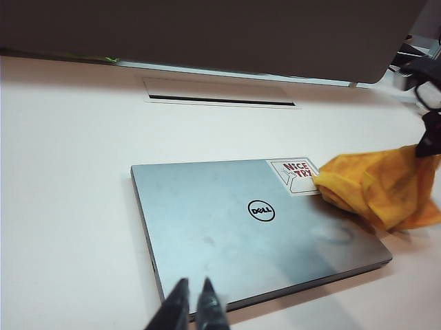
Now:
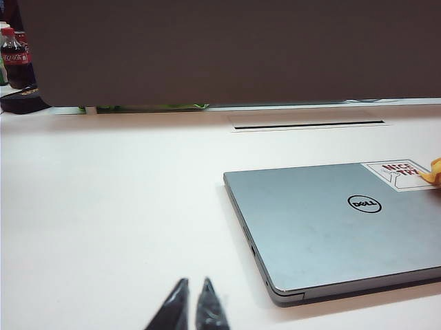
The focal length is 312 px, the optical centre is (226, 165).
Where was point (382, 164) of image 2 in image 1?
[284, 162]
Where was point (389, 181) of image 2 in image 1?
[286, 184]
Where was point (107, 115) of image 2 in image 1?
out of view
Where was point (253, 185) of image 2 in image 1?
[160, 185]
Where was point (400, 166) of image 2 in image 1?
[297, 166]
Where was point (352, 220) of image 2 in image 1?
[248, 230]
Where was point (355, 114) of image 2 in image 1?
[272, 91]
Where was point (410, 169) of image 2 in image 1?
[305, 170]
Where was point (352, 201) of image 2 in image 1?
[251, 207]
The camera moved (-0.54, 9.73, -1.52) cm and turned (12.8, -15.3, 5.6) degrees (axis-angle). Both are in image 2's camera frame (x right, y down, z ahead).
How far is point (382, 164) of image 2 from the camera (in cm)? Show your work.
Same point in image 1: (284, 162)
Lens distortion: small
Without the rotation = (284, 162) rotated by (-12.8, 15.3, -5.6) degrees = (383, 225)
Shift in y = 225 - 164 = 61 px
Pixels from centre = 225 - 165 = 60 px
Depth = (focal length * move down - pixels from centre * move ahead) / shift = (312 * 9.73 - 60 * (-1.52)) / 61 = (3035.76 - (-91.2)) / 61 = 3126.96 / 61 = 51.3 cm
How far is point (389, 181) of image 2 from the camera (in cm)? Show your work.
Same point in image 1: (286, 184)
Lens distortion: small
Without the rotation = (286, 184) rotated by (-12.8, 15.3, -5.6) degrees = (390, 251)
Shift in y = 251 - 181 = 70 px
Pixels from centre = 251 - 165 = 86 px
Depth = (focal length * move down - pixels from centre * move ahead) / shift = (312 * 9.73 - 86 * (-1.52)) / 70 = (3035.76 - (-130.72)) / 70 = 3166.48 / 70 = 45.2 cm
